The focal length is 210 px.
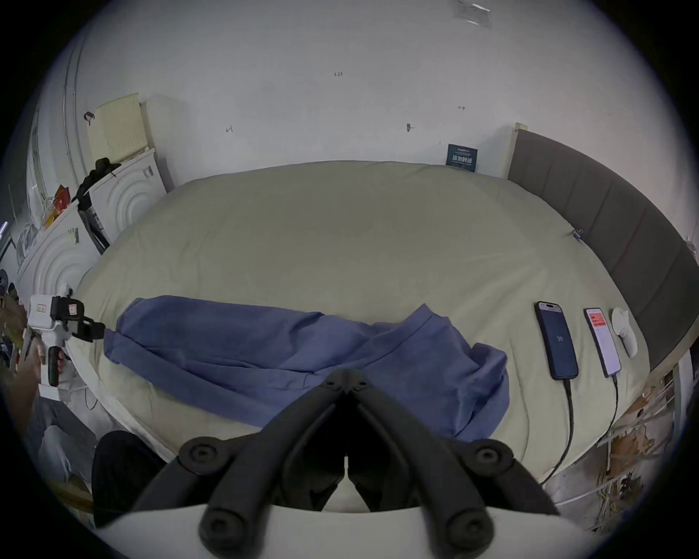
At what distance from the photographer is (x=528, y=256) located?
354 mm

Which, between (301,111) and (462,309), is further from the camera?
(301,111)

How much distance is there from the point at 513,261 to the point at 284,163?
3.699 feet

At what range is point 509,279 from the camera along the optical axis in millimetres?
315

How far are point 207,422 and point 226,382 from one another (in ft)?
0.20

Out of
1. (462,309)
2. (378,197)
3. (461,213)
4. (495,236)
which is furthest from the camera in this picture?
(378,197)

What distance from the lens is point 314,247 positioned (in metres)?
0.39

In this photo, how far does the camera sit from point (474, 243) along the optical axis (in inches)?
15.30

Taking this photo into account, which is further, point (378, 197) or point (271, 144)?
point (271, 144)

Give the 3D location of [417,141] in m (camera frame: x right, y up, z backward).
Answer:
(0.341, 0.705, -0.863)

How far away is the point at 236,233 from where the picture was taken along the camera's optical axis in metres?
0.45

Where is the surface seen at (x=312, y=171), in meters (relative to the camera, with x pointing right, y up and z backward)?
(-0.162, 0.464, -0.802)

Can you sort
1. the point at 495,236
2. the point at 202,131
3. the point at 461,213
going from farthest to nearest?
the point at 202,131 → the point at 461,213 → the point at 495,236

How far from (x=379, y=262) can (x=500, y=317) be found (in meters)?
0.22

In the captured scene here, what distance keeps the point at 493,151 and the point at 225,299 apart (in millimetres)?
1343

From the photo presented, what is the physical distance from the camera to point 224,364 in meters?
0.24

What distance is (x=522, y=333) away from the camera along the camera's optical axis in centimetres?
24.2

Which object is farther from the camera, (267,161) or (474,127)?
(267,161)

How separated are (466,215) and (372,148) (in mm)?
691

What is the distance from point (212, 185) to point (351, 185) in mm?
761

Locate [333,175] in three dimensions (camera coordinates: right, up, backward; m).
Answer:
(-0.063, 0.398, -0.726)

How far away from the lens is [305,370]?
226mm

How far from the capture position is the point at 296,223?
18.24 inches
